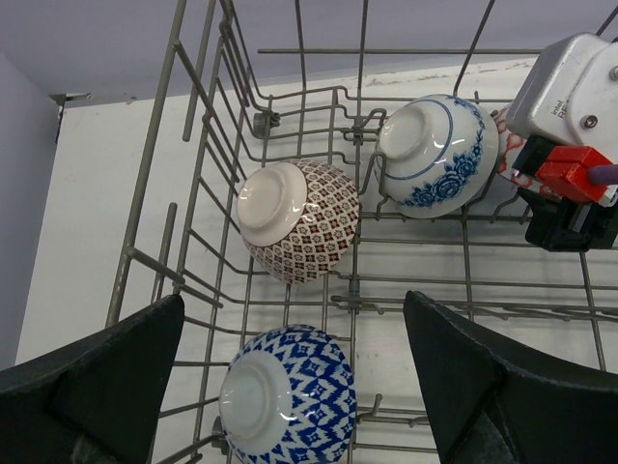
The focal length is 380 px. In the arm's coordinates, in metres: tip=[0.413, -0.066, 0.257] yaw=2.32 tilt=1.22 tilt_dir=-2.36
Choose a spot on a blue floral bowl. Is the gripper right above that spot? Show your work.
Blue floral bowl: at (435, 156)
Going straight down, the gripper lands at: (317, 335)
Gap right in the image ≈ 0.096 m
Gap up in the image ≈ 0.139 m
Image right, in the arm's axes = (cos(yaw), sin(yaw)) = (cos(2.32), sin(2.32)) = (-0.681, 0.732)
Image up, in the arm's axes = (-sin(yaw), cos(yaw)) = (-0.732, -0.681)
Move = gap right * image right + gap up * image up = 0.096 * (-0.681, 0.732) + 0.139 * (-0.732, -0.681) = (-0.167, -0.024) m
New position = tip + move = (0.413, -0.066) + (-0.167, -0.024) = (0.246, -0.090) m
Length of the move = sqrt((-0.167)^2 + (-0.024)^2) = 0.169 m
Lined up (within 0.02 m)? 0.169 >= 0.02, so no
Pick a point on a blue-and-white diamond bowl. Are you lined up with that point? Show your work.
Blue-and-white diamond bowl: at (287, 396)
Going straight down, the gripper lands at: (317, 335)
Gap right in the image ≈ -0.018 m
Gap up in the image ≈ -0.040 m
Image right, in the arm's axes = (cos(yaw), sin(yaw)) = (cos(2.32), sin(2.32)) = (-0.681, 0.732)
Image up, in the arm's axes = (-sin(yaw), cos(yaw)) = (-0.732, -0.681)
Move = gap right * image right + gap up * image up = -0.018 * (-0.681, 0.732) + (-0.040) * (-0.732, -0.681) = (0.042, 0.014) m
New position = tip + move = (0.413, -0.066) + (0.042, 0.014) = (0.455, -0.052) m
Length of the move = sqrt(0.042^2 + 0.014^2) = 0.044 m
Lined up (within 0.02 m)? 0.044 >= 0.02, so no
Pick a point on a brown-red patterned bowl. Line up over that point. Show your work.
Brown-red patterned bowl: at (297, 218)
Going straight down, the gripper lands at: (317, 335)
Gap right in the image ≈ -0.010 m
Gap up in the image ≈ 0.072 m
Image right, in the arm's axes = (cos(yaw), sin(yaw)) = (cos(2.32), sin(2.32)) = (-0.681, 0.732)
Image up, in the arm's axes = (-sin(yaw), cos(yaw)) = (-0.732, -0.681)
Move = gap right * image right + gap up * image up = -0.010 * (-0.681, 0.732) + 0.072 * (-0.732, -0.681) = (-0.046, -0.056) m
New position = tip + move = (0.413, -0.066) + (-0.046, -0.056) = (0.367, -0.122) m
Length of the move = sqrt((-0.046)^2 + (-0.056)^2) = 0.072 m
Lined up before moving (within 0.02 m)? 0.072 >= 0.02, so no
